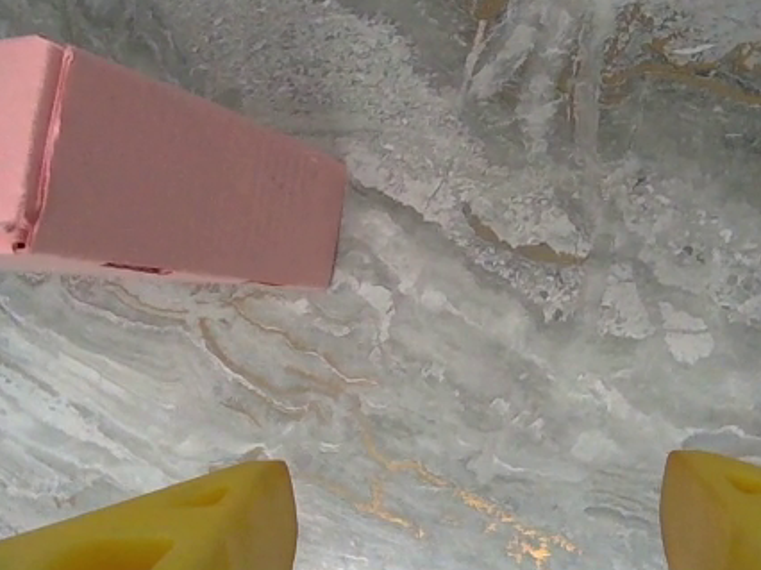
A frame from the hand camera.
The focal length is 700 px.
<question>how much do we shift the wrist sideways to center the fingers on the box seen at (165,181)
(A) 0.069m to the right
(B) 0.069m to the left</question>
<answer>B</answer>
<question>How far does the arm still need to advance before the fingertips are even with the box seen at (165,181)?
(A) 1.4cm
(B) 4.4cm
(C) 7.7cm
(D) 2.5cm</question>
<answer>C</answer>
